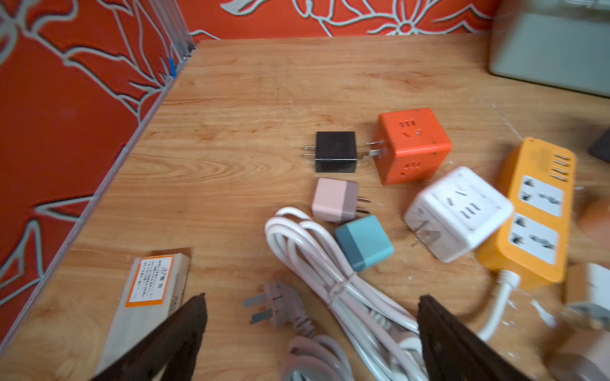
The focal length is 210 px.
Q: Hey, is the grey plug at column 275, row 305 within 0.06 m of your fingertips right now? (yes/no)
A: no
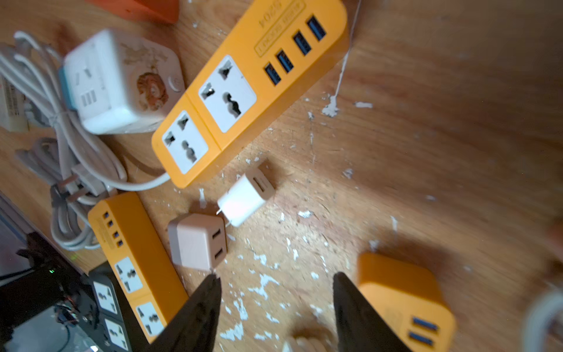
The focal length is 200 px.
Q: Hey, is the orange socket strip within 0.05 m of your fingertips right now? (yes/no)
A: no
